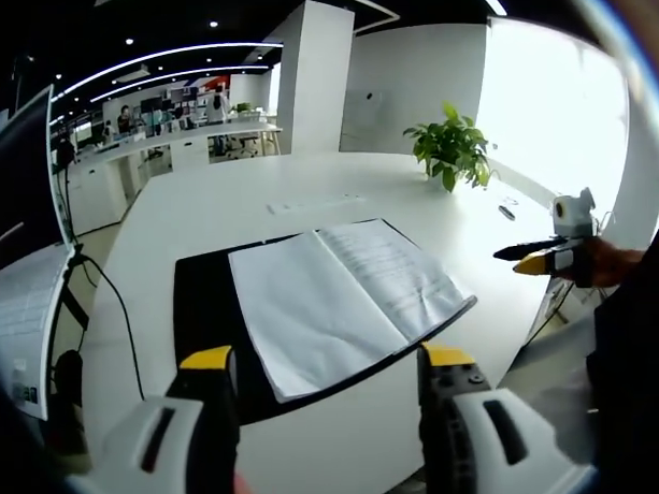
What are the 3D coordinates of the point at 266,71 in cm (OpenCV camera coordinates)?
(-189.0, -530.0, 512.3)

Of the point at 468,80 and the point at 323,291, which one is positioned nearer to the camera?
the point at 323,291

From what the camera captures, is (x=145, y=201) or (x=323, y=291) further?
(x=145, y=201)

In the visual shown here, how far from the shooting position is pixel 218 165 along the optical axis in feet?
2.903

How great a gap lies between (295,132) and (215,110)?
223.6 cm

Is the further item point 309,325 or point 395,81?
point 395,81

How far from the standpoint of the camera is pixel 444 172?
76.8cm

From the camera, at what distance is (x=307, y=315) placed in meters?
0.308

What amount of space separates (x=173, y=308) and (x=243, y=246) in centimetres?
18.9

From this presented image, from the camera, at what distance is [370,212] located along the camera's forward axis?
605 mm

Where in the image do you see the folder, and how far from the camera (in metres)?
[211,311], 0.292 metres

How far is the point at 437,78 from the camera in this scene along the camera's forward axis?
1.965 m

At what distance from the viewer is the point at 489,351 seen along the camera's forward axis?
0.864ft

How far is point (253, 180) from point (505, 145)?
246.1 cm

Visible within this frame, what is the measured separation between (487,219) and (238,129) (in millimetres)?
2486

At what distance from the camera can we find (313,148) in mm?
2888

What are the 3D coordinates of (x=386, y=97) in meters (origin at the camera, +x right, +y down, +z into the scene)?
(0.815, -2.124, 2.637)

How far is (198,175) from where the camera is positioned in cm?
77.6
